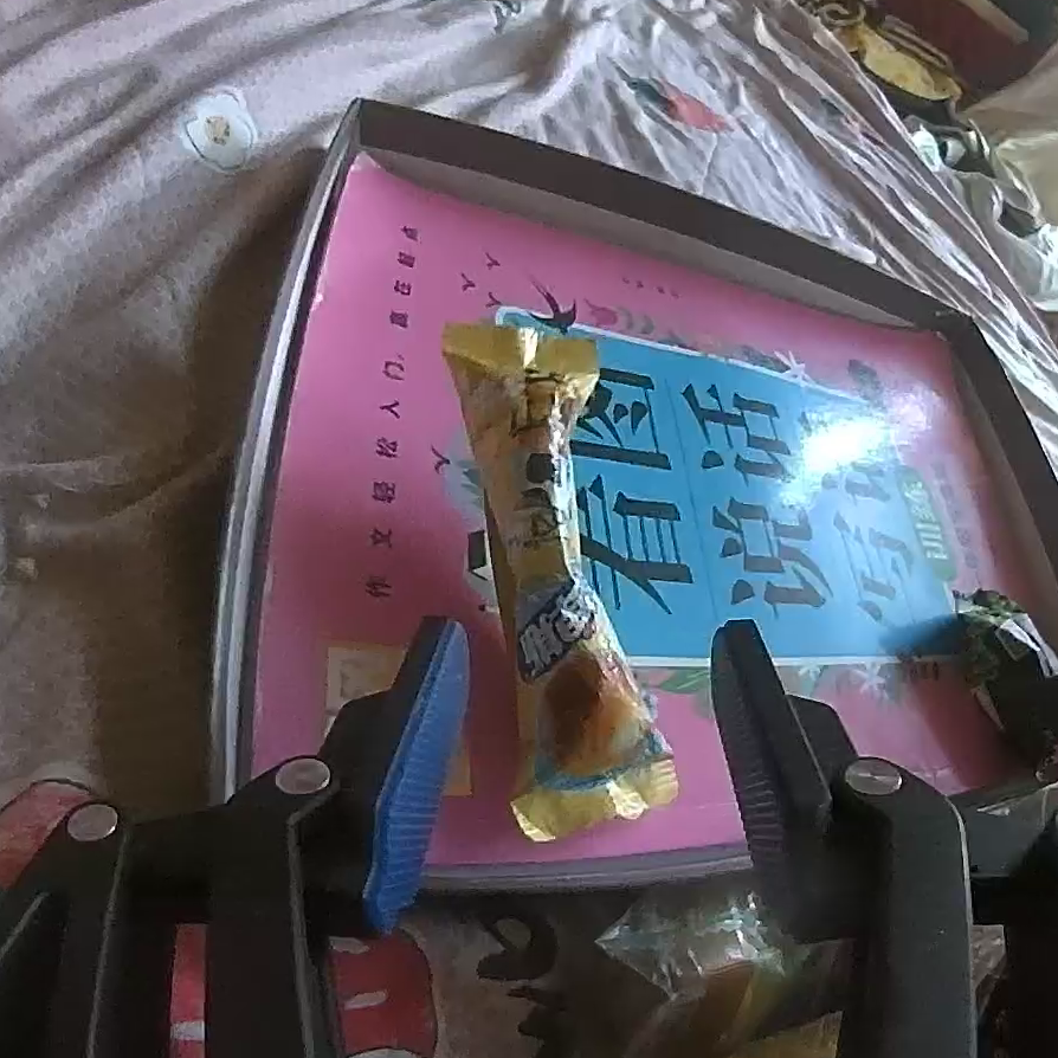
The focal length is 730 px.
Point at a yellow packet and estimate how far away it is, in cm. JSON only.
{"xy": [594, 757], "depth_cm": 13.7}
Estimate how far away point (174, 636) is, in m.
0.124
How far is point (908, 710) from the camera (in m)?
0.204
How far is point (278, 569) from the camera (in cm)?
14.8
